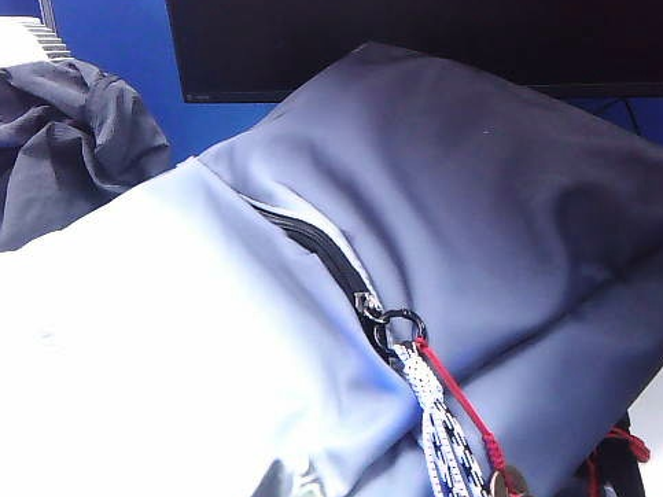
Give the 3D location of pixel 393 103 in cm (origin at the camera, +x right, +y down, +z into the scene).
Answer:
(3.9, -9.0, 38.5)

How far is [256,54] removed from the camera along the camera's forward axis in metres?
0.658

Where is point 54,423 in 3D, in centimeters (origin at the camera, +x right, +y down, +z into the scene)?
(-13.1, 8.3, 30.4)

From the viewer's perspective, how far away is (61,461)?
0.955 ft

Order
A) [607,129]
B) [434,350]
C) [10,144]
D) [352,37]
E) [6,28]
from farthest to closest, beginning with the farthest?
[6,28] → [352,37] → [10,144] → [607,129] → [434,350]

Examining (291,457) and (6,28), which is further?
(6,28)

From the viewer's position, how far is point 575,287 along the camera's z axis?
0.956 feet

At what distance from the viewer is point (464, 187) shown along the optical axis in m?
0.325

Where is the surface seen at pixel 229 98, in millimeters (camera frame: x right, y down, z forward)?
(-115, -170, 702)

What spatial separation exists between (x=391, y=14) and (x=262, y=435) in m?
0.424

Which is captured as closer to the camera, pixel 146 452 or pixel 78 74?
pixel 146 452

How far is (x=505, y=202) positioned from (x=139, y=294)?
0.672 ft

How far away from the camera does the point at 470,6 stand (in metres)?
0.531

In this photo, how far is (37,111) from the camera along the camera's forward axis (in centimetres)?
49.7

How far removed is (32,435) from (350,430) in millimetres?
153

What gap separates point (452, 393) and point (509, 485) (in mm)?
41

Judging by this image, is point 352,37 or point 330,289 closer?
point 330,289

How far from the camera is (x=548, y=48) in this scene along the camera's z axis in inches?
20.32

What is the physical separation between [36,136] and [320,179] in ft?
0.894

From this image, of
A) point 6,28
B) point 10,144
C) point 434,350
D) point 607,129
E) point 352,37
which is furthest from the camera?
point 6,28

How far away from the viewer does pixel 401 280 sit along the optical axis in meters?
0.301

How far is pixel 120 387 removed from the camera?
31.1 centimetres

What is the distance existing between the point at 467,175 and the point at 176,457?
0.651 ft
